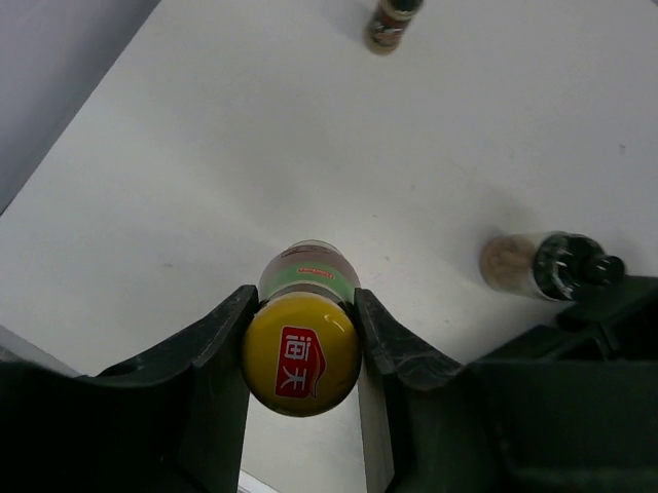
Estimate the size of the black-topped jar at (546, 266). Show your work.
Actual size ≈ 12.6 cm
Edges: (480, 266), (624, 266)
Apparent size = 624 - 480 = 144 px
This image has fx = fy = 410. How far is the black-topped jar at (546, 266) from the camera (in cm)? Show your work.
Distance from the camera = focal length · actual size / apparent size = 410 · 12.6 / 144 = 35.9 cm
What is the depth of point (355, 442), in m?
0.43
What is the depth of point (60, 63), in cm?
38.9
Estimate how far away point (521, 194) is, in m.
0.47
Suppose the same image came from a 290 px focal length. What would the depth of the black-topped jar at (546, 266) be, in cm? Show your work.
Distance from the camera = focal length · actual size / apparent size = 290 · 12.6 / 144 = 25.4 cm
